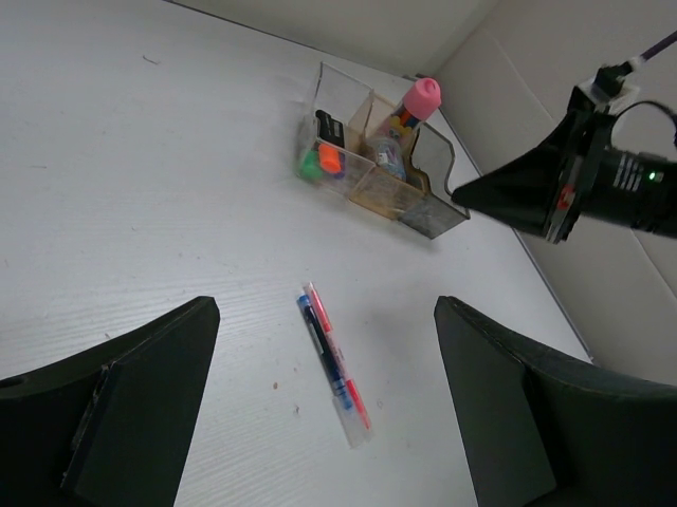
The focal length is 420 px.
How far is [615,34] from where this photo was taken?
25.90 inches

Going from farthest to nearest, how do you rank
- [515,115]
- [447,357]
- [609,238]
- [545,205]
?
[515,115]
[609,238]
[545,205]
[447,357]

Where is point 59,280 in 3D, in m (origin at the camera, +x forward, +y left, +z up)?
(0.281, 0.193, -0.014)

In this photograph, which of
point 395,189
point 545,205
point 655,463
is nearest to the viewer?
point 655,463

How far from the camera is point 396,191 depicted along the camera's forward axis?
0.503 metres

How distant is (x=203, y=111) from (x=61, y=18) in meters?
0.151

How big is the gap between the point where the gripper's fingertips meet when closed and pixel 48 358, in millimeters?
212

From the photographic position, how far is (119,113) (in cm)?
38.1

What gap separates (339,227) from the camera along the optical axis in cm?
48.1

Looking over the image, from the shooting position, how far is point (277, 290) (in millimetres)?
384

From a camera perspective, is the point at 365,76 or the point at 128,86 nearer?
the point at 128,86

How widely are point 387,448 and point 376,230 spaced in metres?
0.256

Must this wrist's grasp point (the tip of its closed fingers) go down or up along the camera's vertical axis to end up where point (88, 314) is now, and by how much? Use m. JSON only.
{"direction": "down", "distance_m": 0.021}

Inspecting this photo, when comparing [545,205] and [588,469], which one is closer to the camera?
[588,469]

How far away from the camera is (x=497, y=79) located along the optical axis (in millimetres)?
809

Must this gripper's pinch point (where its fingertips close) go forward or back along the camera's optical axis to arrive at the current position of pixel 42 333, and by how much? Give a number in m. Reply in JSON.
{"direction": "forward", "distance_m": 0.111}

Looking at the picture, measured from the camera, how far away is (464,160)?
791 mm

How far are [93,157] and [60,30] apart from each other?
0.156 metres

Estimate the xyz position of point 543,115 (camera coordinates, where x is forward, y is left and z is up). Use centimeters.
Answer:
(75.4, -37.1, 26.5)

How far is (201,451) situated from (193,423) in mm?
182

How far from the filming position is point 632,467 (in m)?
0.056

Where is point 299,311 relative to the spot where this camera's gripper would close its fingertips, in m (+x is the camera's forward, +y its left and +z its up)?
(0.238, 0.033, -0.032)

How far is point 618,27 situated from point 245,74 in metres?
0.593

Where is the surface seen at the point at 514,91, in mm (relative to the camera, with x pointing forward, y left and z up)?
(788, -332, 323)

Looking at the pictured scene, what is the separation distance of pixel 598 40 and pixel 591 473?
32.48 inches

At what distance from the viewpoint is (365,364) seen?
1.309 feet

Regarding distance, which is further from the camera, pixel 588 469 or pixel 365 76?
pixel 365 76
